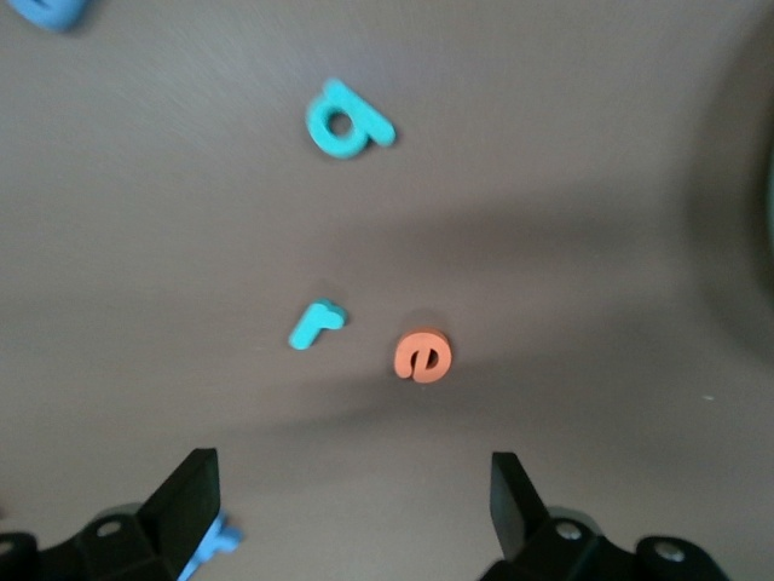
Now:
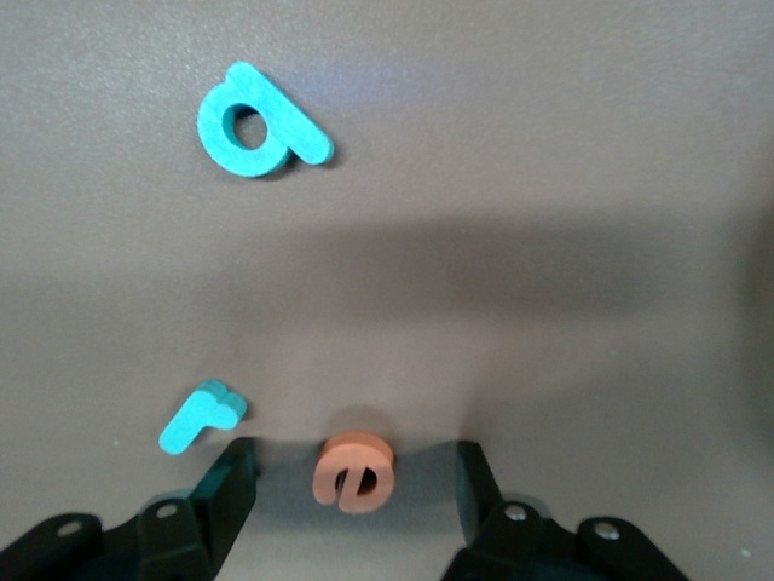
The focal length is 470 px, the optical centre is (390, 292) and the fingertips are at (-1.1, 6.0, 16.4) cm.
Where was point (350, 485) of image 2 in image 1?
[420, 363]
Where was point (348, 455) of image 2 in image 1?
[418, 341]
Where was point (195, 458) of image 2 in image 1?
[313, 352]
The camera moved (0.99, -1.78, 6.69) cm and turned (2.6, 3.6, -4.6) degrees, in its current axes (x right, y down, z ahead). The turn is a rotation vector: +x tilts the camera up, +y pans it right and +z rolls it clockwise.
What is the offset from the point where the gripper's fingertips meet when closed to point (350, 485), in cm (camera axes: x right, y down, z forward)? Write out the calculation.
Same point in image 1: (420, 363)
Lens distortion: small
With the camera's turn undone = (420, 363) rotated by (-2.6, -3.6, 4.6) degrees = (384, 386)
Shift in y = 386 - 485 = -99 px
Pixels from centre = 386 - 292 = 94 px
Depth = (focal length * move down - pixels from centre * move ahead) / shift = (470 * (-1.78) - 94 * 6.69) / (-99) = (-836.6 - 628.86) / (-99) = -1465.46 / (-99) = 14.8 cm
Right of the camera = (x - centre x) * depth / focal length = (350 - 390) * 14.8 / 470 = -1.3 cm
Down from the camera = (y - centre y) * depth / focal length = (485 - 292) * 14.8 / 470 = 6.1 cm
From the fingertips = (right, down, depth) - fingertips = (-1.3, 6.1, 14.8) - (-1.1, 6.0, 16.4) = (-0.2, 0.1, -1.6) cm
Would closing now pinch that exact spot? yes
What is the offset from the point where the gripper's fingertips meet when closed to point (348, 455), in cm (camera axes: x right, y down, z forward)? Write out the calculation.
Same point in image 1: (418, 341)
Lens distortion: small
With the camera's turn undone = (418, 341) rotated by (-2.6, -3.6, 4.6) degrees = (384, 363)
Shift in y = 363 - 455 = -92 px
Pixels from centre = 363 - 292 = 71 px
Depth = (focal length * move down - pixels from centre * move ahead) / shift = (470 * (-1.78) - 71 * 6.69) / (-92) = (-836.6 - 474.99) / (-92) = -1311.59 / (-92) = 14.3 cm
Right of the camera = (x - centre x) * depth / focal length = (348 - 390) * 14.3 / 470 = -1.3 cm
Down from the camera = (y - centre y) * depth / focal length = (455 - 292) * 14.3 / 470 = 5.0 cm
From the fingertips = (right, down, depth) - fingertips = (-1.3, 5.0, 14.3) - (-1.1, 6.0, 16.4) = (-0.2, -1.0, -2.1) cm
Would closing now pinch that exact spot? maybe
